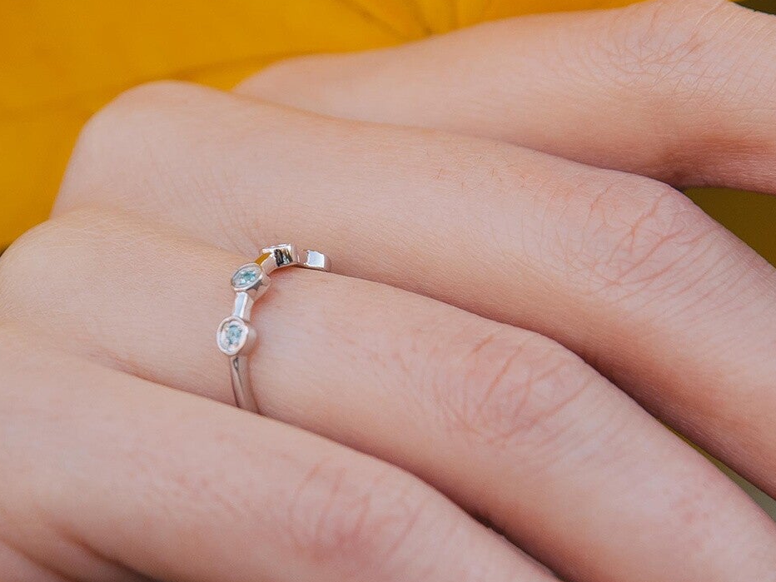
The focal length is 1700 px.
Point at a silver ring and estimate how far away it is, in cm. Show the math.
Location: (246, 305)
Opposite edges: (232, 396), (284, 243)
Span in pixels = √((284 - 232)² + (396 - 243)²) = 162 px
Actual span ≈ 1.6 cm
Depth = focal length × actual span / span in pixels = 1700 × 1.6 / 162 = 16.8 cm
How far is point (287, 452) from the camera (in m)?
0.16
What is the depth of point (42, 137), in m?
0.22
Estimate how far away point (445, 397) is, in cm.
16.0
